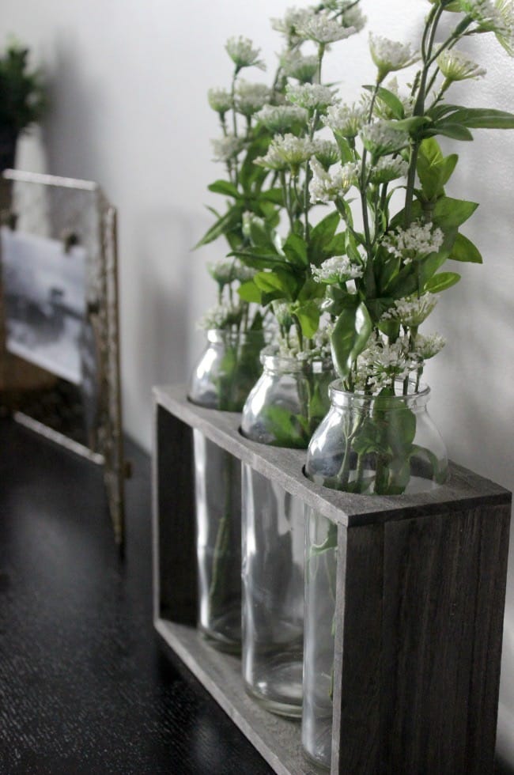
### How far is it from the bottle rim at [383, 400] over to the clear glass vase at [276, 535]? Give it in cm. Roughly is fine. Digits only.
12

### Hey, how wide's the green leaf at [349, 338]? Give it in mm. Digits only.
16

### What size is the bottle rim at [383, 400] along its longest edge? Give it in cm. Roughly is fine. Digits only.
5

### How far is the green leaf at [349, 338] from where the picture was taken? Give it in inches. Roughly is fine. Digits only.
26

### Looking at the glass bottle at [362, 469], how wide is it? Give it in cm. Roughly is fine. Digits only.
6

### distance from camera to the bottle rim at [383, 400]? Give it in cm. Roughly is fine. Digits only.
67

